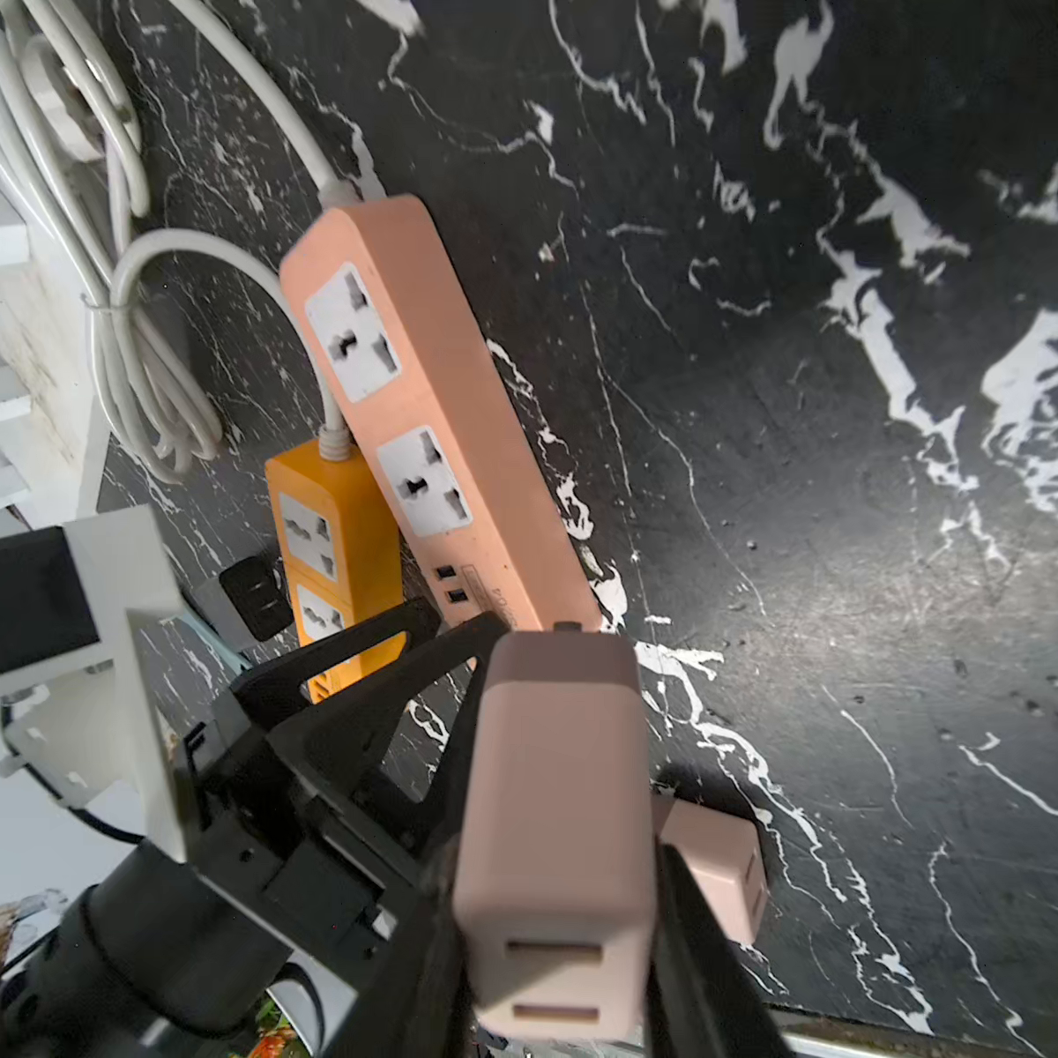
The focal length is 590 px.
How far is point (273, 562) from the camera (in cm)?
36.3
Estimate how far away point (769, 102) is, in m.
0.130
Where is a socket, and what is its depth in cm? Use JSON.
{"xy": [435, 402], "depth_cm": 18.3}
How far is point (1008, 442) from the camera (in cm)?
13.2
